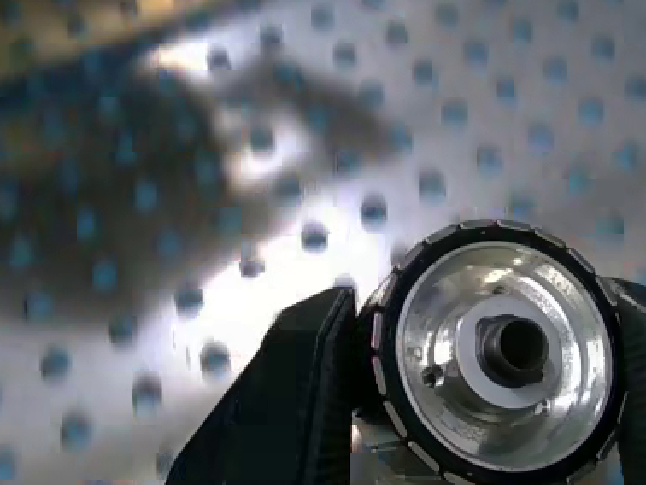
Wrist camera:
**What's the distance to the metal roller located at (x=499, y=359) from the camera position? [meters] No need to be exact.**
0.09

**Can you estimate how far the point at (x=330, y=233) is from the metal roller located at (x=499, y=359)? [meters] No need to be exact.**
0.07

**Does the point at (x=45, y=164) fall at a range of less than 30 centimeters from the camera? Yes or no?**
Yes.

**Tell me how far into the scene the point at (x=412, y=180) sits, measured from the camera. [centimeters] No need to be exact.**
16

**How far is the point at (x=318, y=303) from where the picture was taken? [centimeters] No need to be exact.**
10

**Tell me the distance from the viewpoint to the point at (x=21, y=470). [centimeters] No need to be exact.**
14

